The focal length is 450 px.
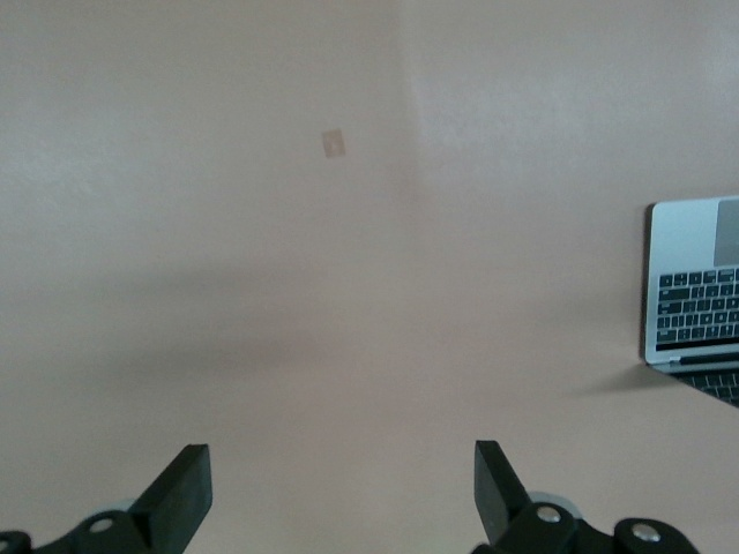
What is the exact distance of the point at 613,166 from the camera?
1.762ft

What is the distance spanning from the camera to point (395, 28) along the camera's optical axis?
49.8 centimetres

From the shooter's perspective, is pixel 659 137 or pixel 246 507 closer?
pixel 659 137

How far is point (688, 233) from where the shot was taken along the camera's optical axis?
0.55m

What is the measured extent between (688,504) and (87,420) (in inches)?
33.02

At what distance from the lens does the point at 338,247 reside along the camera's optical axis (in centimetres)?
54.5

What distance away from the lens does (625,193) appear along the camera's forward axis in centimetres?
54.4

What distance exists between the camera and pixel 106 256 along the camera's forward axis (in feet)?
1.76

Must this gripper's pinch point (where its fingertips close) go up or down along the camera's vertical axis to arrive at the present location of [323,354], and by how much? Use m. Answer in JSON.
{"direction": "down", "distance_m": 0.031}

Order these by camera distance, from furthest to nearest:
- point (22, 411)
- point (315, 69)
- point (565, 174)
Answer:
point (22, 411), point (565, 174), point (315, 69)

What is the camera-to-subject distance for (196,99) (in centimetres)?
50.6

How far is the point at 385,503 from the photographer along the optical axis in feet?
2.03

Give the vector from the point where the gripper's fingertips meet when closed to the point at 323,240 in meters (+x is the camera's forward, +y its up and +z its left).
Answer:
(0.379, 0.112, 0.049)

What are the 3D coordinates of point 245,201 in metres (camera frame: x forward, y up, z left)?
(0.530, 0.096, 0.151)

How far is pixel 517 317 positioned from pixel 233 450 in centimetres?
41.2

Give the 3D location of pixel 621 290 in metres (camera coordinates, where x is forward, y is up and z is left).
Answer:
(0.569, -0.011, -0.318)

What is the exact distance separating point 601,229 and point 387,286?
0.901 ft

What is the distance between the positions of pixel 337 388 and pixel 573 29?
1.680 feet

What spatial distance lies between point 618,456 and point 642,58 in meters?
0.51

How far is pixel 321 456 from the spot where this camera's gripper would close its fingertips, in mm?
472

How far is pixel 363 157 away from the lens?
525 millimetres

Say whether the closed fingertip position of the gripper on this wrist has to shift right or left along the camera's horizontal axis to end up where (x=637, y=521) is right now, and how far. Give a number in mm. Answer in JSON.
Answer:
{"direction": "right", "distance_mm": 70}

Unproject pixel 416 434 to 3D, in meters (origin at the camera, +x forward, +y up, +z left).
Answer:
(0.598, -0.205, -0.058)

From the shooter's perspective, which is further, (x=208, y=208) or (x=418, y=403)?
(x=418, y=403)

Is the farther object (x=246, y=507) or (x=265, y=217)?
(x=246, y=507)

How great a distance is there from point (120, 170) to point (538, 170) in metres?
0.49

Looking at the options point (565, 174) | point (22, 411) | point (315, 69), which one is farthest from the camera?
point (22, 411)
